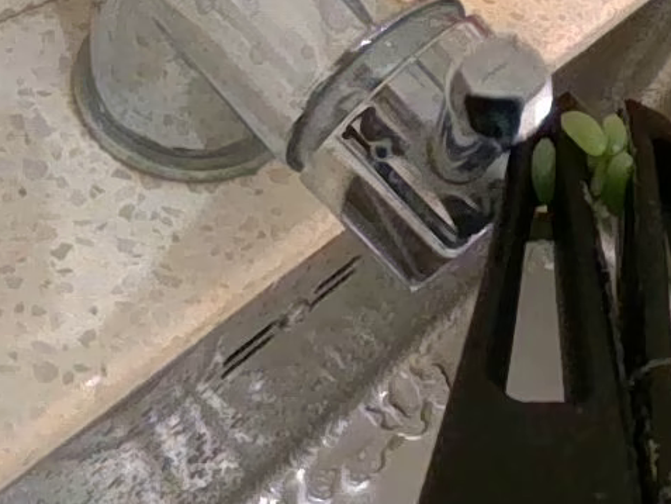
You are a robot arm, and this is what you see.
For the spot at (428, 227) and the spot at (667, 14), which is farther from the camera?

The spot at (667, 14)

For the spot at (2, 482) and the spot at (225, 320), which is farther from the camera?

The spot at (225, 320)

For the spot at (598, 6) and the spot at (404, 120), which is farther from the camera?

The spot at (598, 6)

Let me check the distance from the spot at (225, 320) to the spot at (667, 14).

Approximately 24.9cm

